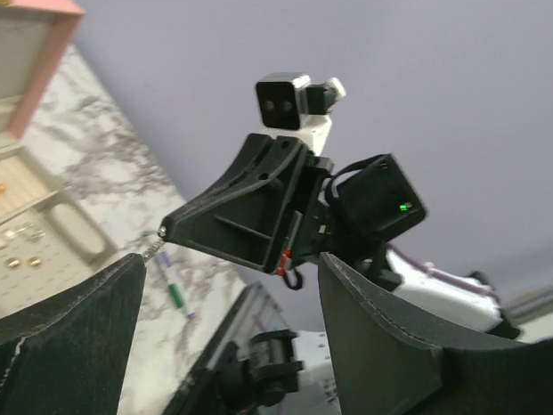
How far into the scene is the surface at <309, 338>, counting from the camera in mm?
549 mm
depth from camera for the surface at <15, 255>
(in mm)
349 mm
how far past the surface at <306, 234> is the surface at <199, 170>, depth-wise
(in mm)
542 mm
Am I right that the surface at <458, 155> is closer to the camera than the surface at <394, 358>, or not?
no
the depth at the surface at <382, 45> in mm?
691 mm
